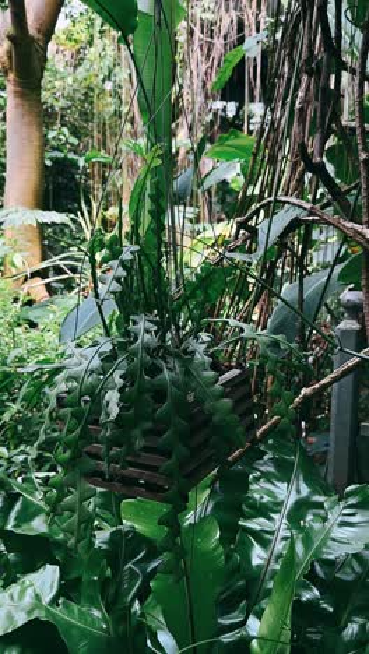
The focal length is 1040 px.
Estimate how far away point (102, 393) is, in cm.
182.9
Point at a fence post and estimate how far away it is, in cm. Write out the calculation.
Location: (345, 398)
Endpoints: (340, 493), (351, 291)
Size in the image = sqrt((351 - 340)^2 + (493 - 291)^2) = 202 px
Physical size: about 55.1 cm
Depth = focal length * physical size / size in the image = 1040 * 55.1 / 202 = 283.7 cm
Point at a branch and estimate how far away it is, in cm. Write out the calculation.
Location: (324, 179)
Endpoints: (299, 144), (350, 214)
Size in the image = sqrt((350 - 299)^2 + (214 - 144)^2) = 87 px
Physical size: about 18.4 cm
Depth = focal length * physical size / size in the image = 1040 * 18.4 / 87 = 220.0 cm
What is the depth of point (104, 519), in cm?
244.6
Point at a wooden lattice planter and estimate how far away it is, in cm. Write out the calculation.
Location: (155, 456)
Endpoints: (98, 487), (253, 403)
Size in the image = sqrt((253 - 98)^2 + (487 - 403)^2) = 176 px
Physical size: about 31.9 cm
Depth = focal length * physical size / size in the image = 1040 * 31.9 / 176 = 188.5 cm
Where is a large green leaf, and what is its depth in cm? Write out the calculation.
Location: (277, 510)
Endpoints: (252, 604), (298, 447)
Size in the image = sqrt((298 - 252)^2 + (604 - 447)^2) = 164 px
Physical size: about 36.5 cm
Depth = focal length * physical size / size in the image = 1040 * 36.5 / 164 = 231.5 cm
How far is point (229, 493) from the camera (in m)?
2.43
